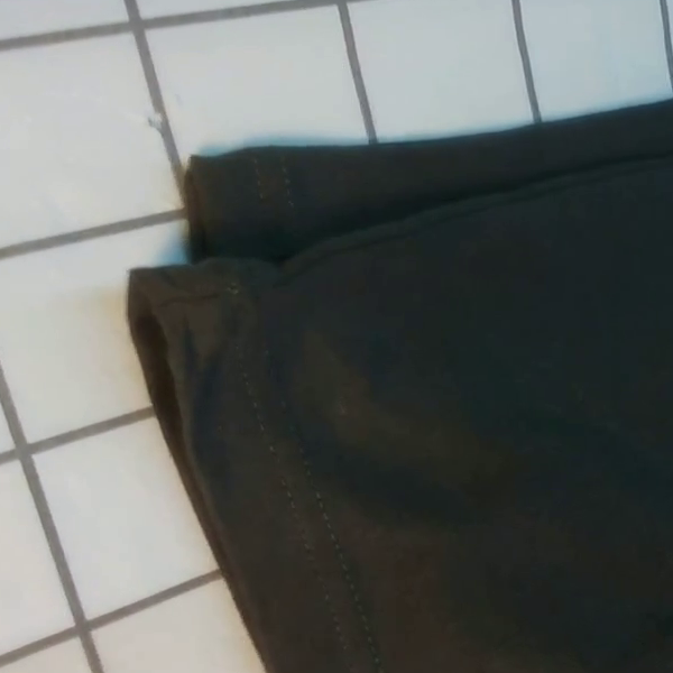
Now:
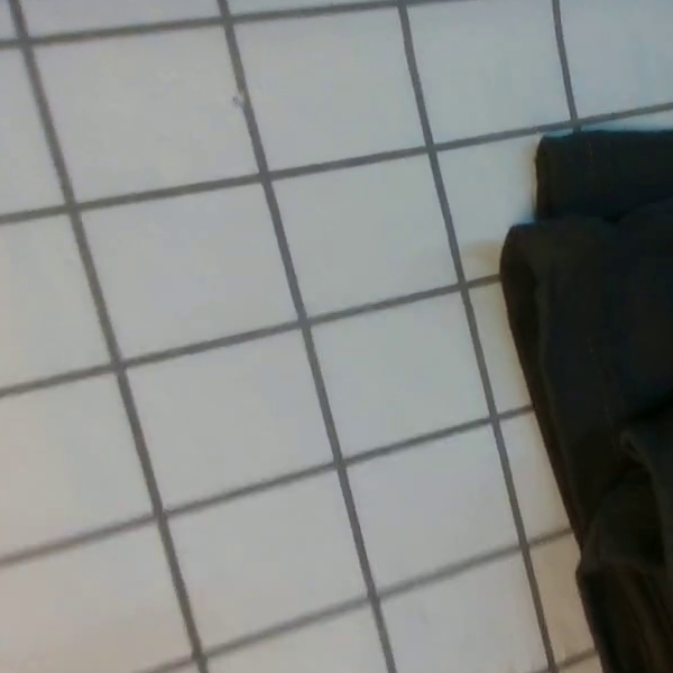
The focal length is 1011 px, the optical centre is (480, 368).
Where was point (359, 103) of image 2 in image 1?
[297, 118]
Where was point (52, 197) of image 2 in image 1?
out of view
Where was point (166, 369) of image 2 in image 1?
[82, 441]
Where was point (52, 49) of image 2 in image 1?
out of view
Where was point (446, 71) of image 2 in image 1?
[396, 77]
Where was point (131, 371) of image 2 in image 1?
[40, 446]
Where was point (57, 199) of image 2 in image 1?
out of view
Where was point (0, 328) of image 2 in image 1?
out of view
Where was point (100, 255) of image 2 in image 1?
out of view
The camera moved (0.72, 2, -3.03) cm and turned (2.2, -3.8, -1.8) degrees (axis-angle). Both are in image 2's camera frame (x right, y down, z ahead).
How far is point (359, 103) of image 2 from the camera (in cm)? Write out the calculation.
In image 1: (297, 118)
Lens distortion: small
With the camera's turn undone = (297, 118) rotated by (-2.2, 3.8, 1.8) degrees = (374, 157)
Shift in y = 157 - 103 = 54 px
Pixels from centre = 157 - 368 = -211 px
Depth = (focal length × move down - pixels from centre × move ahead) / shift = (1011 × 2 - (-211) × (-3.03)) / 54 = (2022 - 639.33) / 54 = 1382.67 / 54 = 25.6 cm
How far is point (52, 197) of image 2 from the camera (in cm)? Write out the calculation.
In image 1: out of view, so can't triangulate
Depth ≈ 22.7 cm
